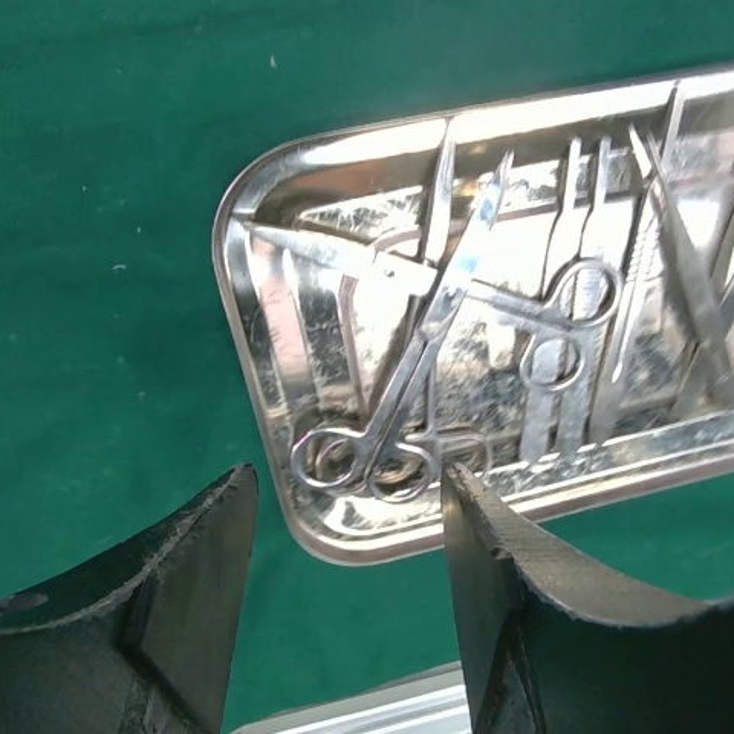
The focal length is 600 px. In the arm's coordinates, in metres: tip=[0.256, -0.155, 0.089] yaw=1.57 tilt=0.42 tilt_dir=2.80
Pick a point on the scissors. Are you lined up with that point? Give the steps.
Scissors: pixel (370, 444)
Where the gripper would land: (327, 354)
Error right in the picture: about 0.015 m
Error up in the picture: about -0.039 m
Picture right, in the arm's axes = (cos(yaw), sin(yaw)) = (cos(1.57), sin(1.57)) = (0.001, 1.000)
Picture up, in the arm's axes = (-sin(yaw), cos(yaw)) = (-1.000, 0.001)
Move = error right * picture right + error up * picture up = 0.015 * (0.001, 1.000) + (-0.039) * (-1.000, 0.001) = (0.039, 0.015) m
Goal = tip + move = (0.256, -0.155) + (0.039, 0.015) = (0.295, -0.140) m
Length of the move = sqrt(0.039^2 + 0.015^2) = 0.042 m
Lined up (within 0.02 m)? 0.042 >= 0.02, so no
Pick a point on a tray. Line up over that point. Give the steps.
Tray: pixel (646, 419)
Where the gripper would land: (327, 354)
Error right in the picture: about 0.133 m
Error up in the picture: about -0.039 m
Picture right, in the arm's axes = (cos(yaw), sin(yaw)) = (cos(1.57), sin(1.57)) = (0.001, 1.000)
Picture up, in the arm's axes = (-sin(yaw), cos(yaw)) = (-1.000, 0.001)
Move = error right * picture right + error up * picture up = 0.133 * (0.001, 1.000) + (-0.039) * (-1.000, 0.001) = (0.039, 0.133) m
Goal = tip + move = (0.256, -0.155) + (0.039, 0.133) = (0.295, -0.022) m
Length of the move = sqrt(0.039^2 + 0.133^2) = 0.139 m
Already lined up (within 0.02 m)? 0.139 >= 0.02, so no
